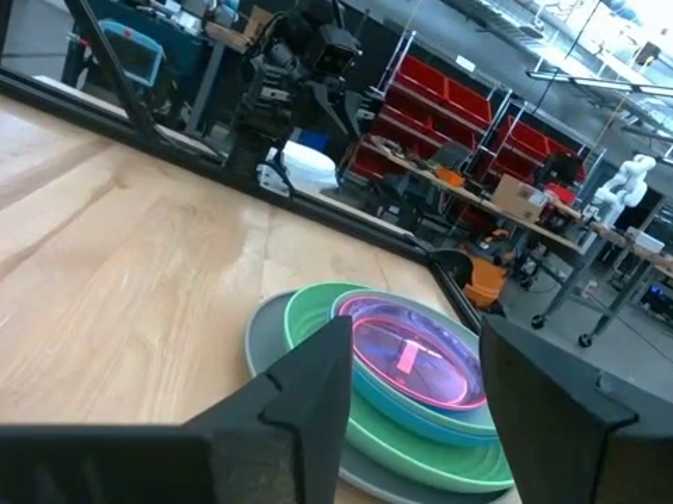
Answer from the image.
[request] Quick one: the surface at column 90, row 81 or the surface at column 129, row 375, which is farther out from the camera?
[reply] The surface at column 90, row 81
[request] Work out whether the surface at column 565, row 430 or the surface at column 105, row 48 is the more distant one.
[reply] The surface at column 105, row 48
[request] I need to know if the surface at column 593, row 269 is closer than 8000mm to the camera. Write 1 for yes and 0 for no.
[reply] 1
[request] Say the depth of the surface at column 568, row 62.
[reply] 4641mm
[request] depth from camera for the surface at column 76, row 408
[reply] 267mm
